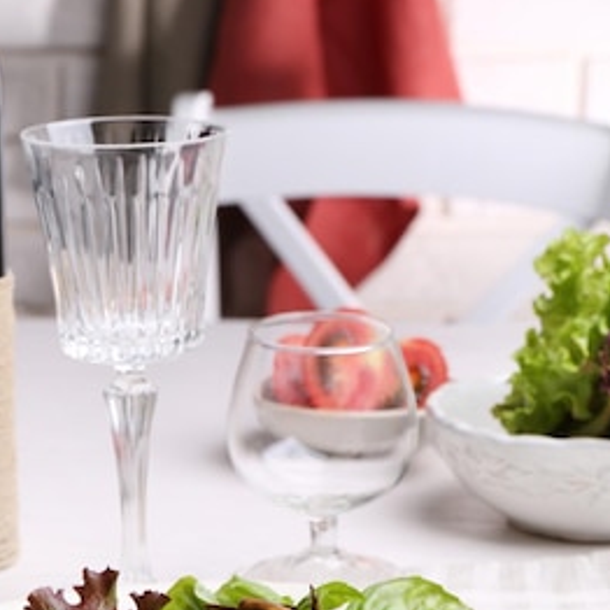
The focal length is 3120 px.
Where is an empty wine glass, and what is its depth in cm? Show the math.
Position in the image: (129, 266)
Edge pixels: (124, 117), (138, 587)
Apparent span = sqrt((138 - 124)^2 + (587 - 117)^2) = 470 px
True span ≈ 17.9 cm
Distance from the camera = focal length * true span / apparent span = 3120 * 17.9 / 470 = 118.8 cm
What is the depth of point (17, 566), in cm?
123.7
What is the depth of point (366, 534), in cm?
127.3
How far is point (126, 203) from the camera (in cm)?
118.0
